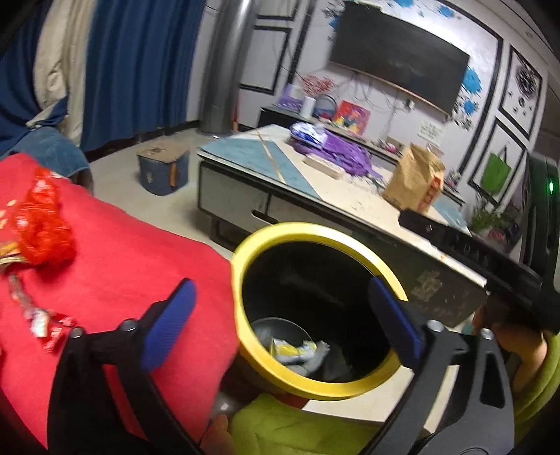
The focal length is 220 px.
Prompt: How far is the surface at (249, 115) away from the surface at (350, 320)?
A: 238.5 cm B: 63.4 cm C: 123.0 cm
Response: A

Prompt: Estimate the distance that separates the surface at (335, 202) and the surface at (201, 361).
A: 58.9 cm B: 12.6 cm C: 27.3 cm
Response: A

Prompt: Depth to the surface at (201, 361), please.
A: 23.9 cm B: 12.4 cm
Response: B

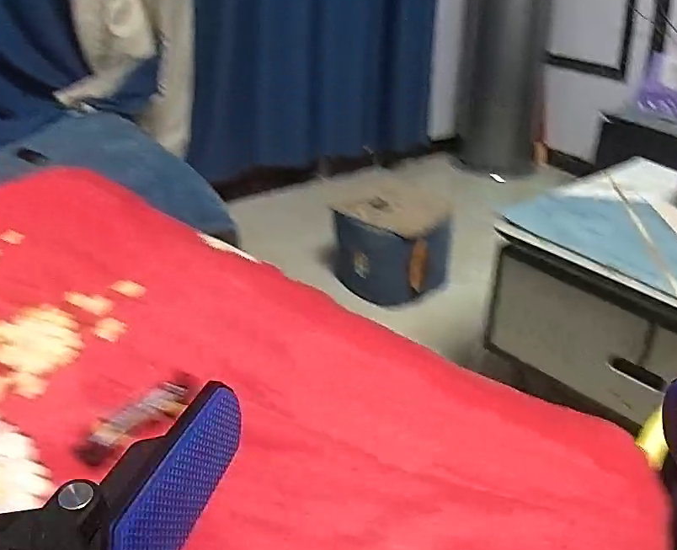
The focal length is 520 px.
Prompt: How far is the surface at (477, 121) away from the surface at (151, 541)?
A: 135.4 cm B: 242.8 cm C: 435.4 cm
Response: B

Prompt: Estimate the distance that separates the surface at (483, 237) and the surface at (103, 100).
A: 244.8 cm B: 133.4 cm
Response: B

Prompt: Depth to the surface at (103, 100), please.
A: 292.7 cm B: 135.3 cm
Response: B

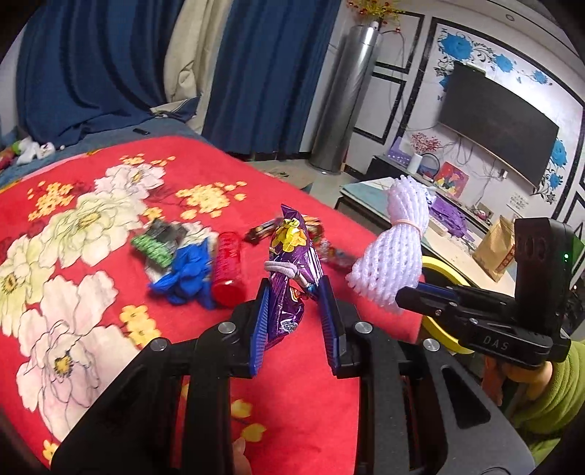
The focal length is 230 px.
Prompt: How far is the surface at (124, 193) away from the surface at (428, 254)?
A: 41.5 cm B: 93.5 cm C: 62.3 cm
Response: B

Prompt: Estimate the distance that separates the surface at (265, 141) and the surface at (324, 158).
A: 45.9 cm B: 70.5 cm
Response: B

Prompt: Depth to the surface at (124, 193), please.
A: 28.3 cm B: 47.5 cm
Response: A

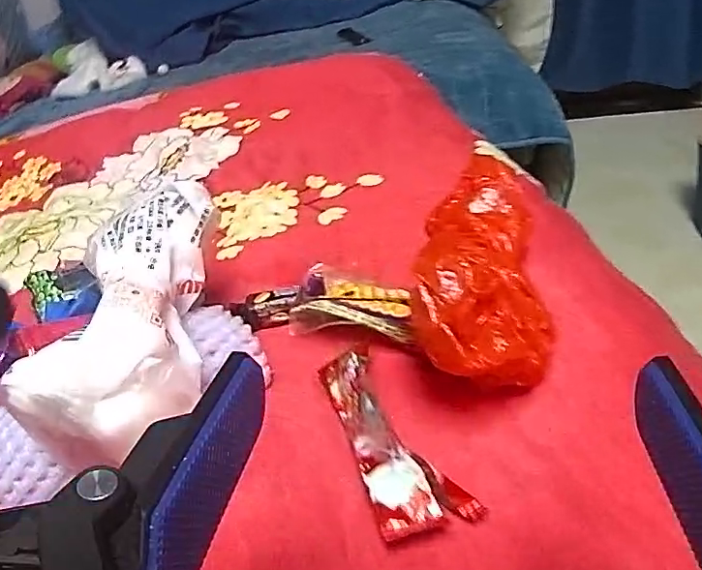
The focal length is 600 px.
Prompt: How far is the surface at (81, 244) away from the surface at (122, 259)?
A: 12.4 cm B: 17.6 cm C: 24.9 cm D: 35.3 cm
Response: B

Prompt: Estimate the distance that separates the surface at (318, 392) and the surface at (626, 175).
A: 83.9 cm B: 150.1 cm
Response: B

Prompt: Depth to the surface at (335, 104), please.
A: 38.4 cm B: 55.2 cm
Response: B

